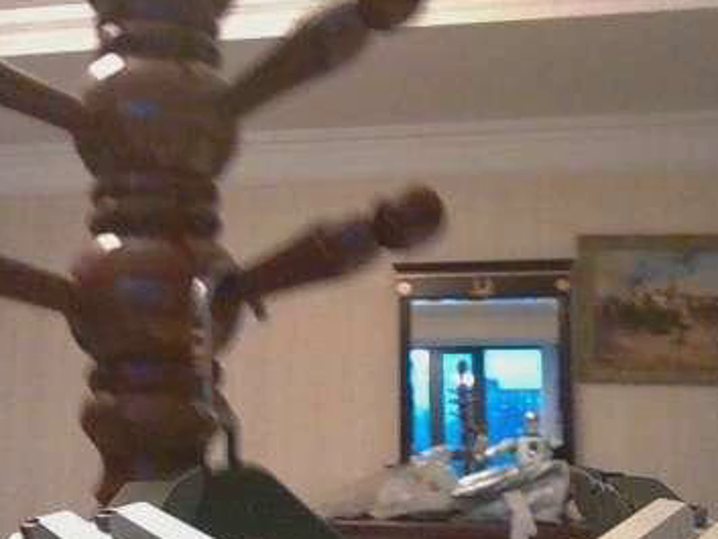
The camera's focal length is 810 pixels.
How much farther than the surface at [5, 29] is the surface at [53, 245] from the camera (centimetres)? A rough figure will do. roughly 98cm
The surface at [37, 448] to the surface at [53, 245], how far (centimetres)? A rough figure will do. roughly 95cm
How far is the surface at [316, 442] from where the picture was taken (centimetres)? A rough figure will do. roughly 342cm
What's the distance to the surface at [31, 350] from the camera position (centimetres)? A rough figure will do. roughly 370cm
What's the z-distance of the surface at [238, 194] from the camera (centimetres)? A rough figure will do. roughly 366cm
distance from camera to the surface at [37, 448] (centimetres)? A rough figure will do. roughly 362cm
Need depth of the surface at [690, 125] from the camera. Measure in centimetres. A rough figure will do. roughly 344cm
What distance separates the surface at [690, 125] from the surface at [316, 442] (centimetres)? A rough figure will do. roughly 209cm
